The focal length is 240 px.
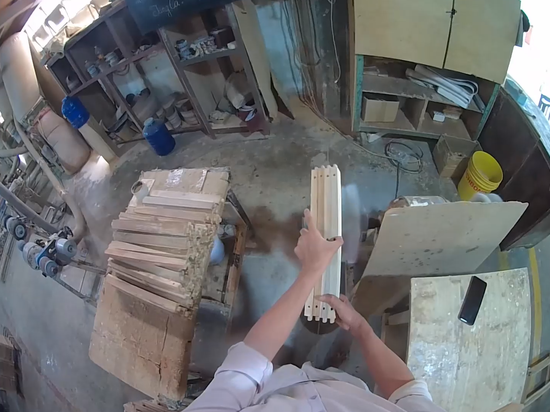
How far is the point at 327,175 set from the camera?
0.664 metres

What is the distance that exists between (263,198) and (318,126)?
0.925 meters

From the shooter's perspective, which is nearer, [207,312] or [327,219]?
[327,219]

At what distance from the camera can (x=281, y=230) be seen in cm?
167.6

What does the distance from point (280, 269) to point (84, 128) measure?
2862mm

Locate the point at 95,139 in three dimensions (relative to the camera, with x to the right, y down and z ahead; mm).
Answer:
(-2353, -869, 2318)

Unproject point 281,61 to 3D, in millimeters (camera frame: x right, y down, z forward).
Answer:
(66, -1421, 1997)

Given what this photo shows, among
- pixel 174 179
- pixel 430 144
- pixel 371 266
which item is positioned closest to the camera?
pixel 371 266

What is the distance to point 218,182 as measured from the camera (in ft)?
3.470

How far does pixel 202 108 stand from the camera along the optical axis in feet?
6.504

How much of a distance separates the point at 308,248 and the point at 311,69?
2048 mm

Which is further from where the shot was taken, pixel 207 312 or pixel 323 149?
pixel 323 149

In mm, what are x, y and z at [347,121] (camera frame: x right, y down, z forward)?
(689, -811, 2068)

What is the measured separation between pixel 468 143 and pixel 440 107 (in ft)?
1.445

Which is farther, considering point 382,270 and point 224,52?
point 224,52

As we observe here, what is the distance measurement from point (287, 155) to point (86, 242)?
2330 mm

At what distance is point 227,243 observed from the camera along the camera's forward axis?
4.658 ft

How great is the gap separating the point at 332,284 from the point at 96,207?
2.788 meters

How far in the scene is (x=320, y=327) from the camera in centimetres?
125.7

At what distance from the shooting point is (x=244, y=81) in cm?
190.9

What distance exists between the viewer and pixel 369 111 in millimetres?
1710

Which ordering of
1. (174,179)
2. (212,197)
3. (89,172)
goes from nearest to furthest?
1. (212,197)
2. (174,179)
3. (89,172)

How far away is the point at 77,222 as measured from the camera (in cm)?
175.5
